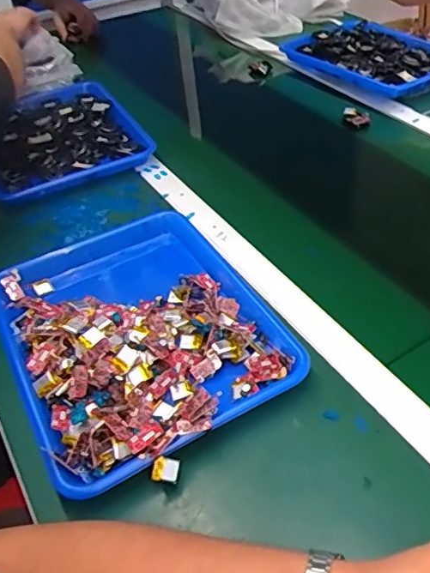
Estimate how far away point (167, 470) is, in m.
0.454
